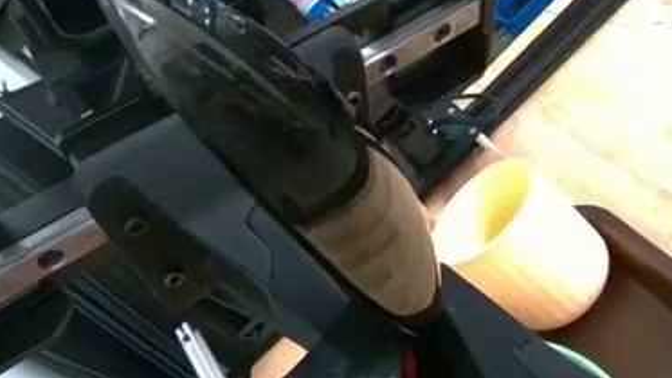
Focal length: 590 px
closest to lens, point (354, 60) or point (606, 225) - point (354, 60)
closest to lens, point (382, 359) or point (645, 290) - point (382, 359)
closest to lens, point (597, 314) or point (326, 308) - point (326, 308)
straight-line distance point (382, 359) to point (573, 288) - 30 cm
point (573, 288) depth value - 33 cm
